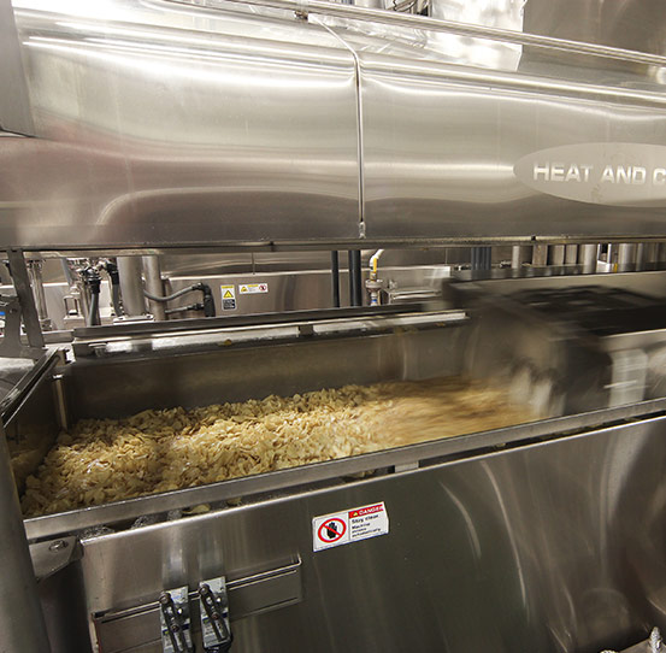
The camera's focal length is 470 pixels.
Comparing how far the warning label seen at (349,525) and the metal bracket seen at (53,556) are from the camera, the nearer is the metal bracket.
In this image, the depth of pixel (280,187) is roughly 28 inches.
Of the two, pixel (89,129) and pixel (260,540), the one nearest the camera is pixel (89,129).
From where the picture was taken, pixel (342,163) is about 29 inches away.
